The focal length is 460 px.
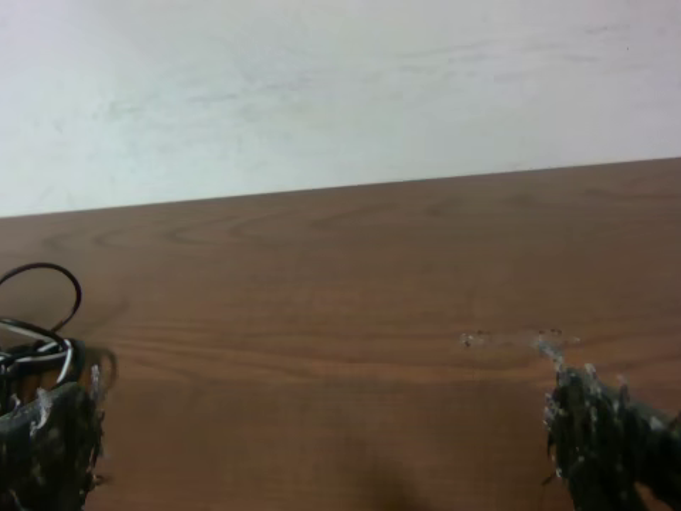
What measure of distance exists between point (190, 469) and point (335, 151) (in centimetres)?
43.2

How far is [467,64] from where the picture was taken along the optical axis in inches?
21.03

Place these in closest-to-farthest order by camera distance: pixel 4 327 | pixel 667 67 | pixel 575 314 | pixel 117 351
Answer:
pixel 575 314, pixel 117 351, pixel 4 327, pixel 667 67

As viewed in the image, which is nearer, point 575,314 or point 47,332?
point 575,314

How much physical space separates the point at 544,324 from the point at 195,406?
0.861 feet

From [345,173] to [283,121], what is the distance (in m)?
0.107

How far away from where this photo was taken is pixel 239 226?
561 mm

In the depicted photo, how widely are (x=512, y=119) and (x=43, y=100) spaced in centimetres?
63.3

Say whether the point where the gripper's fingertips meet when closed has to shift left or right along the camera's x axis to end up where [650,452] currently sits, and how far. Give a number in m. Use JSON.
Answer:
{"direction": "right", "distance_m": 0.054}

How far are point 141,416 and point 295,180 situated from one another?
0.393m

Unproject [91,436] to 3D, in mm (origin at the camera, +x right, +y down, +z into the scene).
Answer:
(-51, 37, 90)

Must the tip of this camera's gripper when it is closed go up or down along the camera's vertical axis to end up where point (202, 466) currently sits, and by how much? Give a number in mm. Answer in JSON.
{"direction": "down", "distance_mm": 97}

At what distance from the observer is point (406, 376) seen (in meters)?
0.326

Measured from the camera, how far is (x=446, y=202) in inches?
21.40

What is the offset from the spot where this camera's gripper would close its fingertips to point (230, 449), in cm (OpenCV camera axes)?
(-6.4, 8.9, 19.5)

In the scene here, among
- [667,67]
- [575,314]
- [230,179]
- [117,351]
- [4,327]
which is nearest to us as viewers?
[575,314]

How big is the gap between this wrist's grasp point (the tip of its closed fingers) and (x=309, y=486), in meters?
0.196

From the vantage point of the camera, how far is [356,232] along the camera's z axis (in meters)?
0.512

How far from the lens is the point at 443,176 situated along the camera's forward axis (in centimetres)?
60.4

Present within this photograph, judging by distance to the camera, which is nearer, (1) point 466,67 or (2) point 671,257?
(2) point 671,257

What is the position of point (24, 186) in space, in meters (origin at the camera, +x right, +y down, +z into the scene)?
(-0.510, -0.111, 0.703)

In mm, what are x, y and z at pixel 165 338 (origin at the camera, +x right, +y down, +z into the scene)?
(-154, 73, 393)

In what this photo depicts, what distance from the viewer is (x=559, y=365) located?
317 mm

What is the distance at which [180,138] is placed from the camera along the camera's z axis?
0.625 m

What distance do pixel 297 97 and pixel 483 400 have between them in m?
0.428

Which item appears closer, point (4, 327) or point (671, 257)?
point (671, 257)

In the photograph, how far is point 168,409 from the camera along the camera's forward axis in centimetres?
32.5
